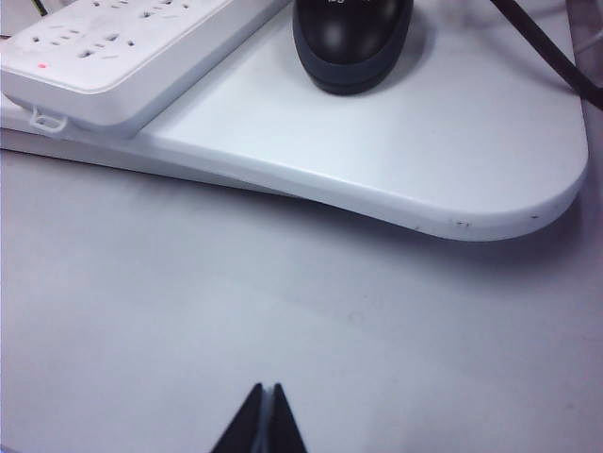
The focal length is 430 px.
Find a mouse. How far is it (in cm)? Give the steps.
Position in the image: (351, 42)
Edges: (296, 48), (402, 48)
Size in the image = 402 - 296 = 106 px
Actual size: about 5.3 cm
Depth = focal length * actual size / size in the image = 430 * 5.3 / 106 = 21.5 cm
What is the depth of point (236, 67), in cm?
23.3
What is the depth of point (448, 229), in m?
0.16
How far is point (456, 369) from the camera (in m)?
0.17
